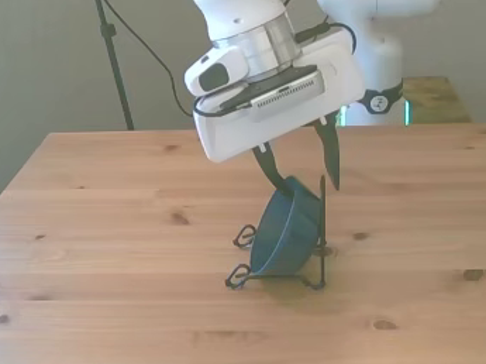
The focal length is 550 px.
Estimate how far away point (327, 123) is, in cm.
64.9
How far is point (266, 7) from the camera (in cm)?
56.4
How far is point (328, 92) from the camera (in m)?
0.629
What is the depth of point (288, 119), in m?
0.627
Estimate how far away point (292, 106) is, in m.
0.624
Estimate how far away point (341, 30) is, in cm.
62.5
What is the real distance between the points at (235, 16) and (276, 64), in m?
0.064
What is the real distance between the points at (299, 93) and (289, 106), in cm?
1.8
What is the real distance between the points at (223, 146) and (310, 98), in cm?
11.3
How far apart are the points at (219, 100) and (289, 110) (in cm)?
8.2
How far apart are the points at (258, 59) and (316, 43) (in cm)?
8.4
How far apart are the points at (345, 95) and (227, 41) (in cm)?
15.2
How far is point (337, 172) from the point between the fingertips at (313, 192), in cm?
4.0
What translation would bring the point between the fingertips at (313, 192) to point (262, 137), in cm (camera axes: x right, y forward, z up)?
-6.0, -5.9, 6.5
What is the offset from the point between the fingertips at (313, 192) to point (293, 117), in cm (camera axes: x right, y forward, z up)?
-2.4, -5.8, 8.8
